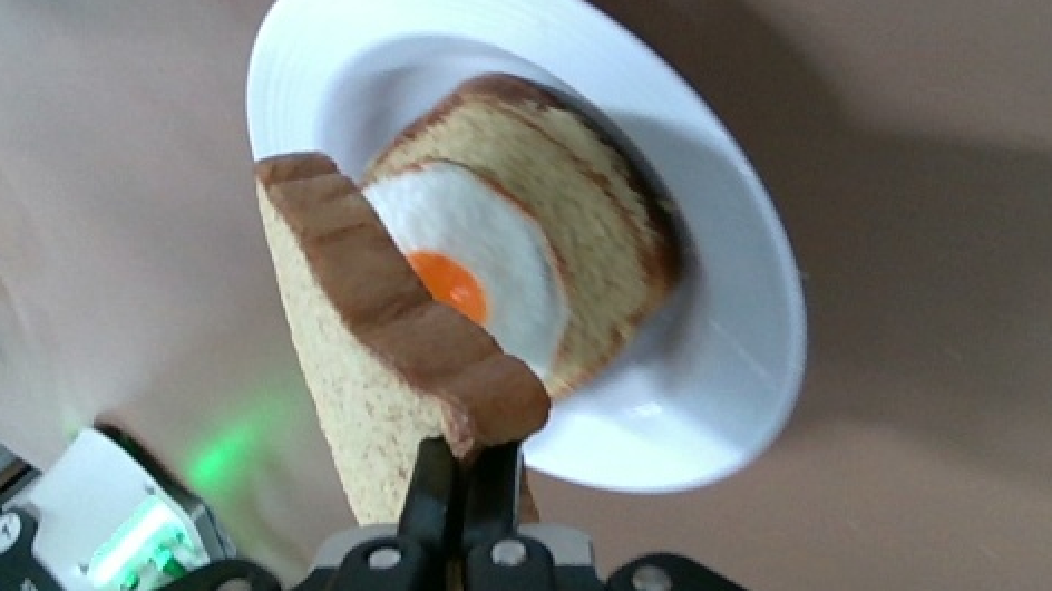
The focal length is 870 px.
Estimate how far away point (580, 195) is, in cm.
25.0
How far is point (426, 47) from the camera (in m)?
0.274
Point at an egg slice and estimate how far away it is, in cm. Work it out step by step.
Location: (480, 253)
Edges: (381, 180), (567, 318)
Apparent span = √((567 - 381)² + (318 - 180)²) = 232 px
Physical span ≈ 7.4 cm
Distance from the camera = focal length · physical span / apparent span = 870 · 7.4 / 232 = 27.8 cm
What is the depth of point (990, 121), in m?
0.214
